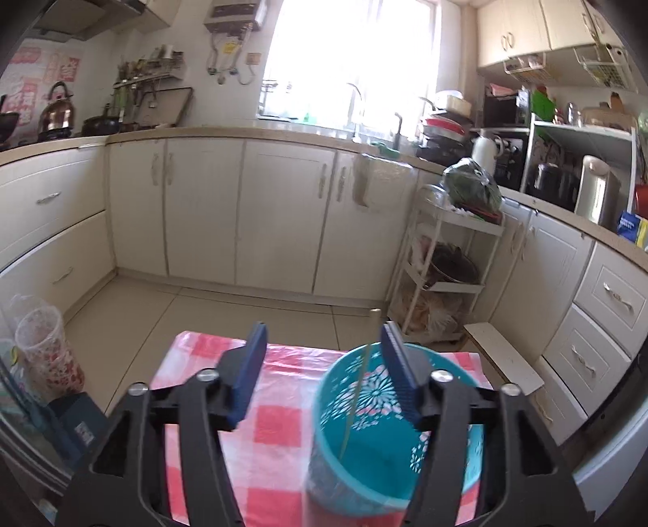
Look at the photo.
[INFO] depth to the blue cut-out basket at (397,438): 0.20m
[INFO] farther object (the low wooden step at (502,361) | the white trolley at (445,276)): the white trolley
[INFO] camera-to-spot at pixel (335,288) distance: 1.19m
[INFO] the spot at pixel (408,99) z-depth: 1.34m
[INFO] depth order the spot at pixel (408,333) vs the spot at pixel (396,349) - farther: the spot at pixel (408,333)
